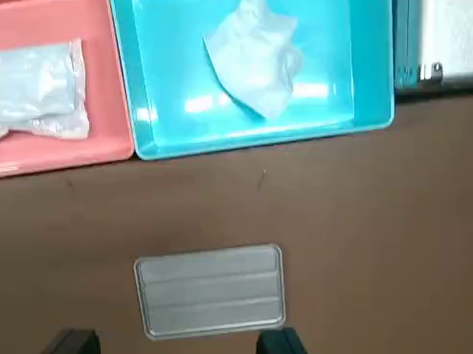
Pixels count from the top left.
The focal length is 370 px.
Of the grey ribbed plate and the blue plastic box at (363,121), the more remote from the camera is the grey ribbed plate.
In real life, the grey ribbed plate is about 24 cm long.
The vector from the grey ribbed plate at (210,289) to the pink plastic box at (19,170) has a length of 33 cm.
